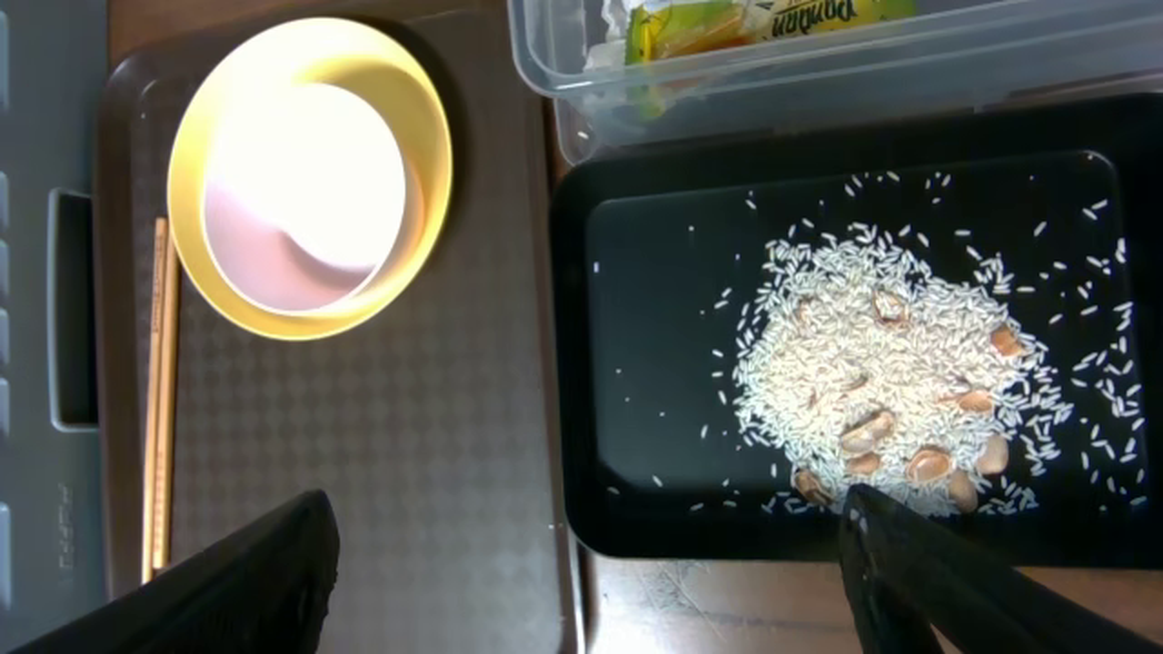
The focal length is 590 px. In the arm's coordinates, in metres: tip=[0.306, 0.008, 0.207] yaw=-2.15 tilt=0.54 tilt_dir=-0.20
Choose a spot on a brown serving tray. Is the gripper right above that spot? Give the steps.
Brown serving tray: pixel (393, 415)
Spot straight below the gripper: (666, 421)
Error right in the image ≈ -0.155 m
Error up in the image ≈ -0.001 m
Image right, in the arm's axes = (cos(yaw), sin(yaw)) = (cos(-2.15), sin(-2.15)) = (-0.547, -0.837)
Image up, in the arm's axes = (-sin(yaw), cos(yaw)) = (0.837, -0.547)
Move = error right * image right + error up * image up = -0.155 * (-0.547, -0.837) + (-0.001) * (0.837, -0.547) = (0.084, 0.130) m
Goal = tip + move = (0.306, 0.008) + (0.084, 0.130) = (0.390, 0.138) m
Distance to move = sqrt(0.084^2 + 0.130^2) = 0.155 m
Lined up (within 0.02 m)? 0.155 >= 0.02, so no
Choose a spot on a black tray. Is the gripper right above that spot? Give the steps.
Black tray: pixel (656, 220)
Spot straight below the gripper: (666, 421)
Error right in the image ≈ -0.005 m
Error up in the image ≈ 0.104 m
Image right, in the arm's axes = (cos(yaw), sin(yaw)) = (cos(-2.15), sin(-2.15)) = (-0.547, -0.837)
Image up, in the arm's axes = (-sin(yaw), cos(yaw)) = (0.837, -0.547)
Move = error right * image right + error up * image up = -0.005 * (-0.547, -0.837) + 0.104 * (0.837, -0.547) = (0.090, -0.053) m
Goal = tip + move = (0.306, 0.008) + (0.090, -0.053) = (0.396, -0.045) m
Distance to move = sqrt(0.090^2 + (-0.053)^2) = 0.104 m
Lined up (within 0.02 m)? 0.104 >= 0.02, so no
